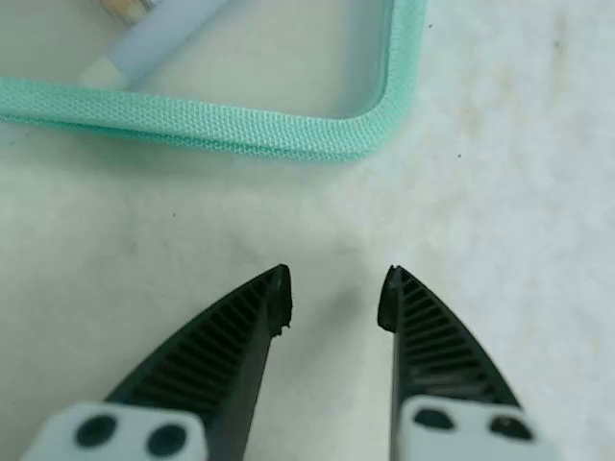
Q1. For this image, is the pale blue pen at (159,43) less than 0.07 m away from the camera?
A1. No.

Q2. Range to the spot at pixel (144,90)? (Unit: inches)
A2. 7 in.

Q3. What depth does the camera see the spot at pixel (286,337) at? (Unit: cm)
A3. 17 cm.

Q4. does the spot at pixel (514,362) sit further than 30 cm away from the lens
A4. No.

